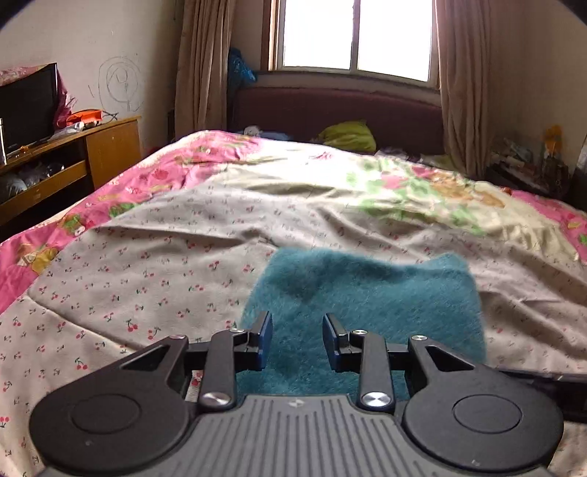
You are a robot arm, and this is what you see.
Between the point at (163, 356) and the point at (506, 174), the greater distance from the camera belongs to the point at (506, 174).
Seen from the camera, the point at (326, 183) lies at a depth of 0.63 metres.
The straight-line distance between the point at (274, 352) and the point at (326, 183) is 0.52 metres.
Out of the point at (493, 172) and the point at (185, 101), closest to the camera is the point at (493, 172).
The point at (481, 138) sits 1.45 metres from the camera.
The estimated distance from the point at (163, 356) to the point at (481, 138) is 2.09 metres.
In this image, the depth of the point at (274, 352) is roughly 0.17 metres.
